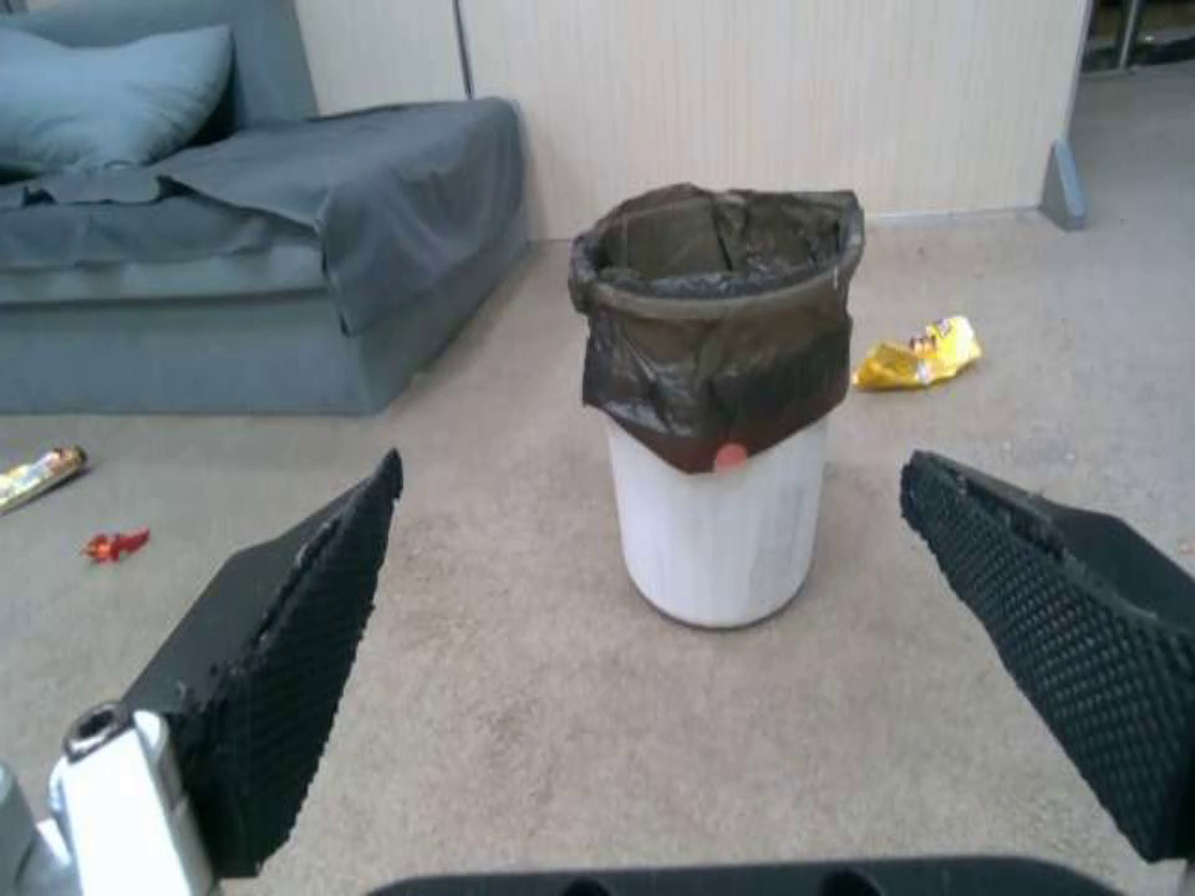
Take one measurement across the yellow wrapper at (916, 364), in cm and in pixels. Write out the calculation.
Physical size ≈ 6.3 cm
Edge pixels: (908, 342), (925, 386)
Size in pixels = sqrt((925 - 908)^2 + (386 - 342)^2) = 47 px
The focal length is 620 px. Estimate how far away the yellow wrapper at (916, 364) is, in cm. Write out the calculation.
Depth = focal length * physical size / size in pixels = 620 * 6.3 / 47 = 83.1 cm
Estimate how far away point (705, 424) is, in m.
0.44
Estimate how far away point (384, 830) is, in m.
0.45
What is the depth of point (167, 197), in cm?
88.4
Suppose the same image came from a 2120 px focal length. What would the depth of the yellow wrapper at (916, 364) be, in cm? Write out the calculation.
Depth = focal length * physical size / size in pixels = 2120 * 6.3 / 47 = 284.2 cm
